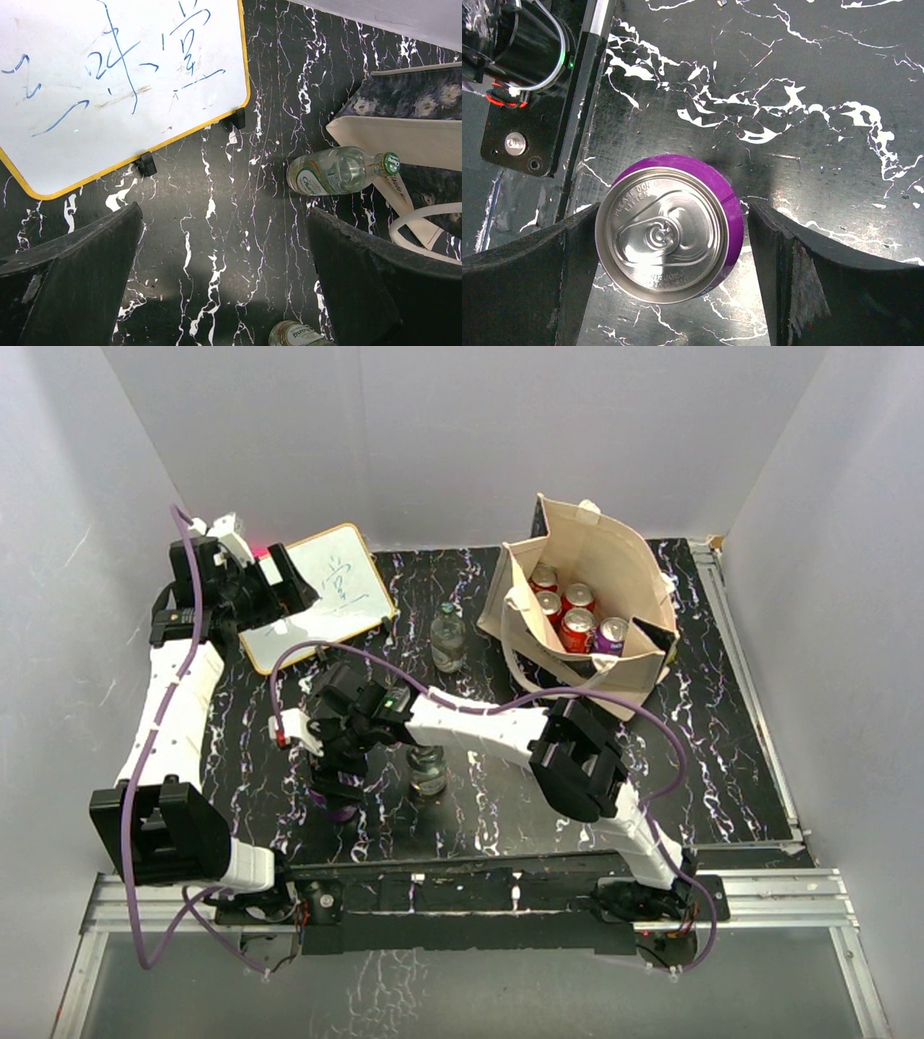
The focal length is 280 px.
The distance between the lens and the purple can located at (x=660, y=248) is 11.4 centimetres.
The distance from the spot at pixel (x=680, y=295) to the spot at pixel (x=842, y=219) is 15.1 centimetres.
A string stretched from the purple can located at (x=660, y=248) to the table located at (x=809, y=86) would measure 16.7 centimetres.
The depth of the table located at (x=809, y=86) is 20.9 centimetres.
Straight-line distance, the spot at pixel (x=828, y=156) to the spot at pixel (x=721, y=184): 12.6 centimetres.
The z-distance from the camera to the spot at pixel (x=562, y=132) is 23.8 centimetres.
